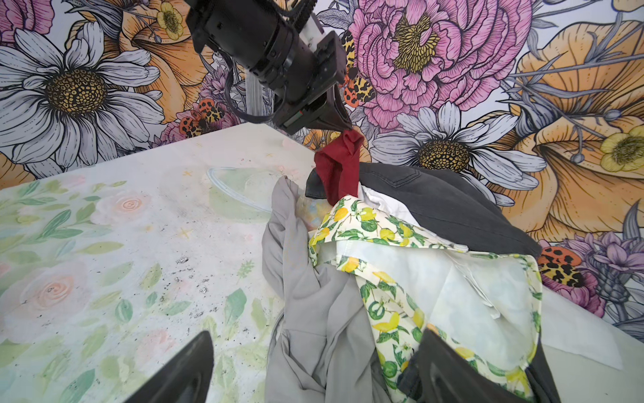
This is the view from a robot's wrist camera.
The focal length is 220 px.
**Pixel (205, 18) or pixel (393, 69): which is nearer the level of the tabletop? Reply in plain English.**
It's pixel (393, 69).

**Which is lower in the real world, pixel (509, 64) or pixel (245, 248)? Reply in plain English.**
Pixel (245, 248) is lower.

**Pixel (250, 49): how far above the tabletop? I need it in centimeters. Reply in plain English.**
It's 29.8 centimeters up.

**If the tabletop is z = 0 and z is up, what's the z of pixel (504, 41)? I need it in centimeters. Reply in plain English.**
Its height is 32.6 centimeters.

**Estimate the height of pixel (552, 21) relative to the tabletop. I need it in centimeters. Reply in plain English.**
It's 35.7 centimeters up.

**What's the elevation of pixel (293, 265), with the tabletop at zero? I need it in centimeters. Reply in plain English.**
It's 5.2 centimeters up.

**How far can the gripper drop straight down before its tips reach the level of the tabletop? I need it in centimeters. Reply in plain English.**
I'd estimate 24.1 centimeters.

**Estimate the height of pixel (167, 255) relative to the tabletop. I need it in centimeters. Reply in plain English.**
It's 0.0 centimeters up.

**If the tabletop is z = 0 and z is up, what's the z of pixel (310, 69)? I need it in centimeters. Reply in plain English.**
Its height is 28.5 centimeters.

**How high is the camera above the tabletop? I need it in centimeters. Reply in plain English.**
The camera is at 34.1 centimeters.

